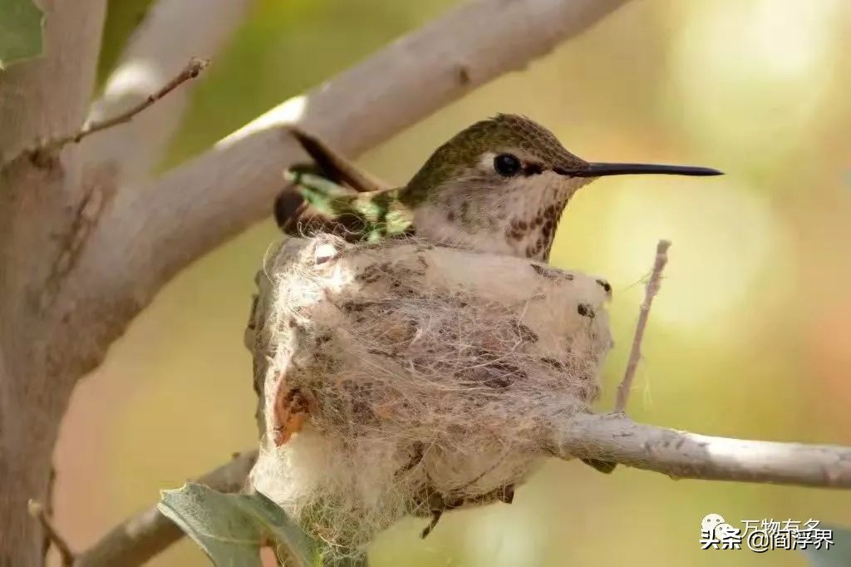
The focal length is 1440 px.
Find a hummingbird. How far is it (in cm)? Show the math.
Location: (455, 192)
Edges: (275, 206), (717, 172)
Span in the image = sqrt((717 - 275)**2 + (206 - 172)**2) = 443 px
True span ~ 4.8 cm
Depth = focal length * true span / span in the image = 1440 * 4.8 / 443 = 15.6 cm
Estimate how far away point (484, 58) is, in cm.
15.4
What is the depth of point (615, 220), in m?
0.20
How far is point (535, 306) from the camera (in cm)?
14.4
